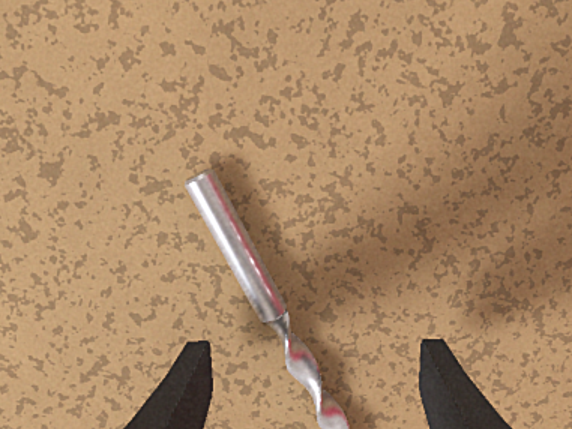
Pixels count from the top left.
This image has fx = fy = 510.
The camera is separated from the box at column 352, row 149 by 10.8cm.
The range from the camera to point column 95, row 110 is 10.6cm.
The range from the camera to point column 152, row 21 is 10.1cm.
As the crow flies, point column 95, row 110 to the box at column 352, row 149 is 5.3cm.
